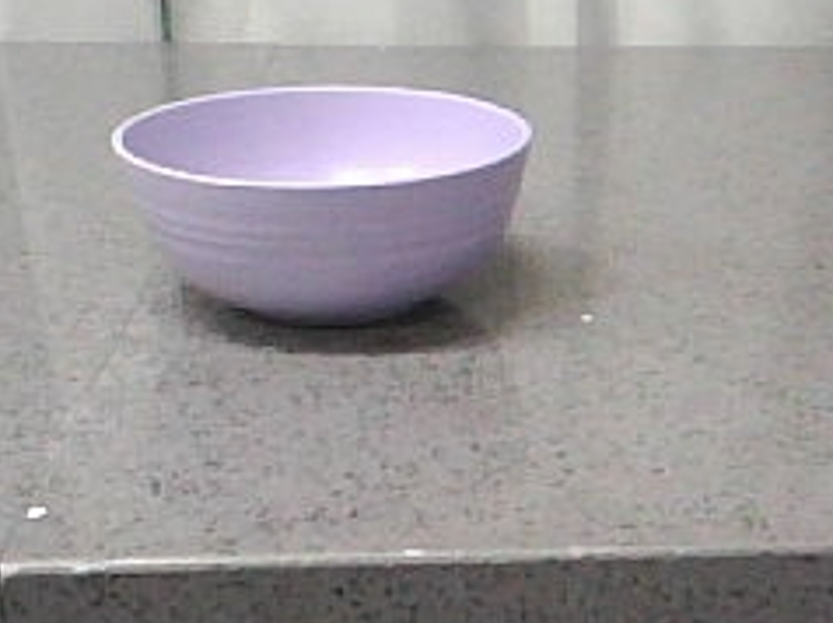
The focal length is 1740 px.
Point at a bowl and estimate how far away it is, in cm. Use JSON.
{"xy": [330, 208], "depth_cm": 51.3}
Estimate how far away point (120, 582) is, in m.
0.417
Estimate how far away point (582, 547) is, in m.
0.428
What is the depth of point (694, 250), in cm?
65.3
